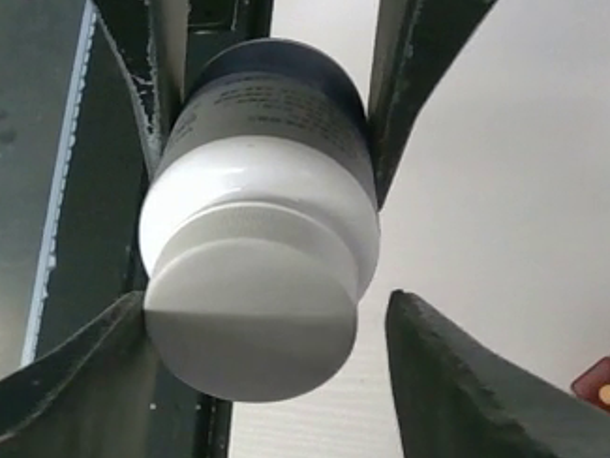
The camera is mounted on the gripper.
[request] Can you confirm whether the bottle at column 258, row 220 is narrower than 1 inch?
[reply] No
[request] which way does the bottle at column 258, row 220 move in the image to get to the cap at column 250, row 305, up or down?
[reply] Down
[request] Is the cap at column 250, row 305 too wide for a 0.76 inches grip?
[reply] Yes
